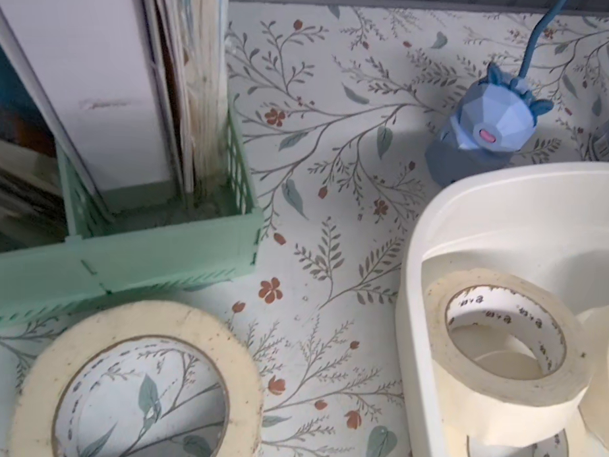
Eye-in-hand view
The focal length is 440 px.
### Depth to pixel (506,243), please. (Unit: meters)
0.358 m

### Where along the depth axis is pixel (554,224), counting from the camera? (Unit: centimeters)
35.2 cm

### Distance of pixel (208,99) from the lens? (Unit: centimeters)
23.5 cm

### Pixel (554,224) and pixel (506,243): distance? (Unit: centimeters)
4.6 cm

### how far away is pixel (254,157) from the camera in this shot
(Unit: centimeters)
35.2 cm

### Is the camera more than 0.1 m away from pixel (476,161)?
yes

